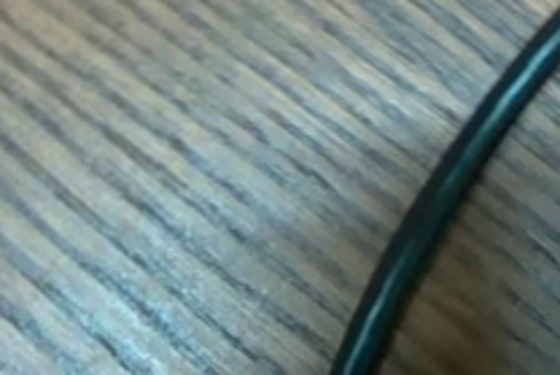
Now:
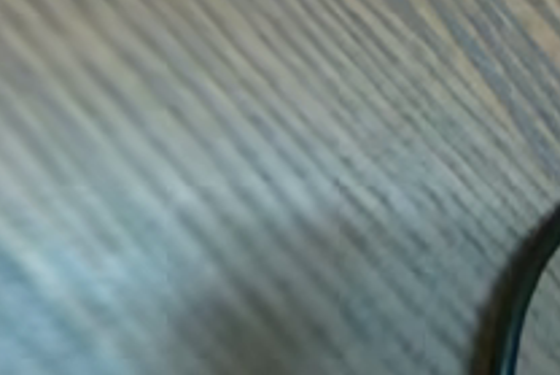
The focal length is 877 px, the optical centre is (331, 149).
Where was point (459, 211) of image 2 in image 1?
[288, 137]
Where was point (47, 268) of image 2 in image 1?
out of view
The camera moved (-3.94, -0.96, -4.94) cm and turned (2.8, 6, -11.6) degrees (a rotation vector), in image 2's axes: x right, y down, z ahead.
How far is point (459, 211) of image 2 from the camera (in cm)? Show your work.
In image 1: (288, 137)
Lens distortion: small
Without the rotation = (288, 137) rotated by (-2.8, -6, 11.6) degrees = (195, 162)
Shift in x = 195 - 459 = -264 px
Pixels from centre = 195 - 331 = -136 px
Depth = (focal length × move right - pixels from centre × move ahead) / shift = (877 × (-3.94) - (-136) × (-4.94)) / (-264) = (-3455.38 - 671.84) / (-264) = -4127.22 / (-264) = 15.6 cm
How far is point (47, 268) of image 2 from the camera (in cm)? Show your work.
In image 1: out of view, so can't triangulate
Estimated depth ≈ 14.8 cm
